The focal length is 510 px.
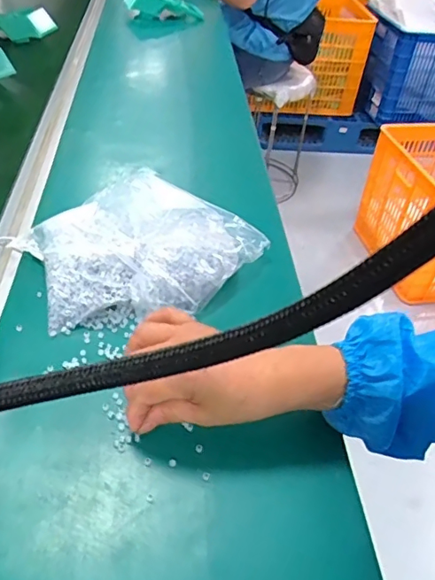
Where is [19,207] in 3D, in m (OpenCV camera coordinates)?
(-0.237, -0.099, 0.610)

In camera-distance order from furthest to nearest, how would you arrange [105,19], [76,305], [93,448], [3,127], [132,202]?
[105,19] > [3,127] > [132,202] > [76,305] > [93,448]

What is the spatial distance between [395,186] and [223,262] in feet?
4.572

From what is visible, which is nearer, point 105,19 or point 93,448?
point 93,448

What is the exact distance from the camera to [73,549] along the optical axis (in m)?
0.338

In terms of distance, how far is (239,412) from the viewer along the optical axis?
14.63 inches

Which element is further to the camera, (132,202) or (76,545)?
(132,202)

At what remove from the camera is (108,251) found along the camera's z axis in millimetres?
503

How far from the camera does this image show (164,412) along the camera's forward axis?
0.390 meters

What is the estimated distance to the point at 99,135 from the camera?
0.824 meters

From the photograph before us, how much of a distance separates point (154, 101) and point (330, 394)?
640 mm

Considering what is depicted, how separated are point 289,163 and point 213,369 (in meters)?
2.135

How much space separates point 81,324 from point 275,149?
6.753 feet

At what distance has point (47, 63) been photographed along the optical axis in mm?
1079

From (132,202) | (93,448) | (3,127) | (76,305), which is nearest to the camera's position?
(93,448)

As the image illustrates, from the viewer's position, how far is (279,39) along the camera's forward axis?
5.199 ft

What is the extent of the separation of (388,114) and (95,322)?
228.6 centimetres

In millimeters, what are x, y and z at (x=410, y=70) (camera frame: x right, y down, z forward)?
(837, -952, 2189)

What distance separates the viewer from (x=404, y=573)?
0.493 meters

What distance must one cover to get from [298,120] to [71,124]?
5.538 ft

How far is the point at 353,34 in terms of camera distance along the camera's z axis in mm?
2138

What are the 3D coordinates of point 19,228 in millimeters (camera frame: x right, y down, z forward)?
(-221, -68, 570)

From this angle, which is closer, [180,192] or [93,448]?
[93,448]
